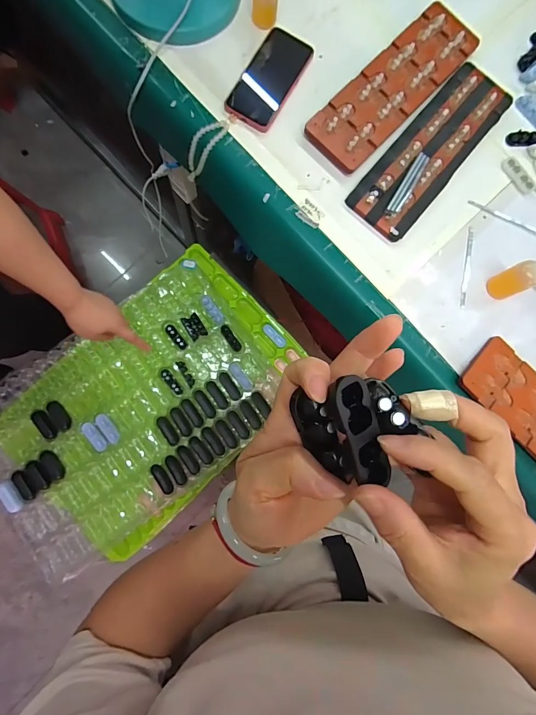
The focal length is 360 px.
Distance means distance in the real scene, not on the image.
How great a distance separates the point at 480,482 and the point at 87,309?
555 mm

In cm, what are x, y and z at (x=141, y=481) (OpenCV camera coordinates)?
(-25.8, 25.2, 72.3)

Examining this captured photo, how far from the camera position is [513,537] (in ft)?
0.534

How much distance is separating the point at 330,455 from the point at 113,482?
0.665 meters

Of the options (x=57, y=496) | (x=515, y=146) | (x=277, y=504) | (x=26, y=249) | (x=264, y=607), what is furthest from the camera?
(x=57, y=496)

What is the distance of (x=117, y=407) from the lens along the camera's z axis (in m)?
0.743

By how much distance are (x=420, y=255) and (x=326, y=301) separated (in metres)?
0.154

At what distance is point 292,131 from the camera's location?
544mm

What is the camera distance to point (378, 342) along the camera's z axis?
0.182 m

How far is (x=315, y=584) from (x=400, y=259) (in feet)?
1.453

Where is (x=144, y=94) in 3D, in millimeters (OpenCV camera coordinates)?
(-191, -408, 551)

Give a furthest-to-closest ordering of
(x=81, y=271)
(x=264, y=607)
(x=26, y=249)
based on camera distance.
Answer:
(x=81, y=271)
(x=26, y=249)
(x=264, y=607)

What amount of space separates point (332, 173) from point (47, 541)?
0.840 meters

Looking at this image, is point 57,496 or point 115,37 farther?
point 57,496

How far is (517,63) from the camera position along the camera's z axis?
593 mm

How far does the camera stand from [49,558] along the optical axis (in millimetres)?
682

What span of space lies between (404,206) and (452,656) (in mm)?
524

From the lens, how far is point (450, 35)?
56.4 cm

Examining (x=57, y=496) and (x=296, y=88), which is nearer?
(x=296, y=88)

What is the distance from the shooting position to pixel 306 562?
0.344m

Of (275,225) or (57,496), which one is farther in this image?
(57,496)

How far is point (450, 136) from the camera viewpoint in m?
0.561

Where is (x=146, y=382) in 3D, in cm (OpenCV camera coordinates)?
(-25.8, 5.3, 75.3)
